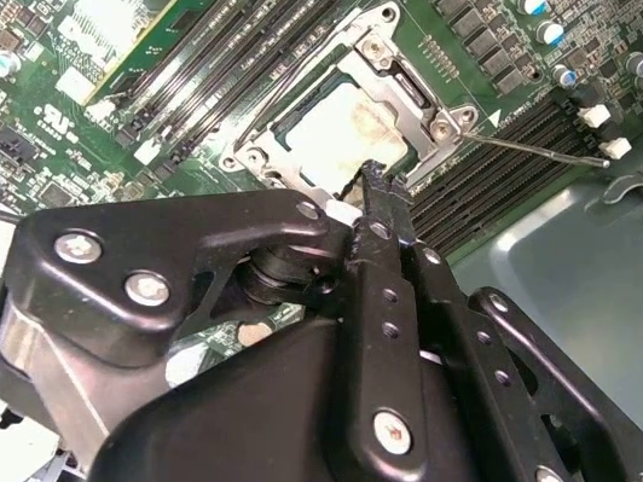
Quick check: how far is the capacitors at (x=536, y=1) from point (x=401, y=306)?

Just about 149 mm.

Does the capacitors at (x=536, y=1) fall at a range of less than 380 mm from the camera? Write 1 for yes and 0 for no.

1

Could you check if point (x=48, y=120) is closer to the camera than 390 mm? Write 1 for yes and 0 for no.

1

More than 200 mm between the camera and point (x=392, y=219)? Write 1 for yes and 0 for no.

0

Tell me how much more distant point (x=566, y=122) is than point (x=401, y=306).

About 113 mm.

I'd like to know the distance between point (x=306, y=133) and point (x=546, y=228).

125 mm or so.

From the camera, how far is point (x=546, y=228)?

It's 228 mm away.

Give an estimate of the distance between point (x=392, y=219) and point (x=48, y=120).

Looks like 164 mm.

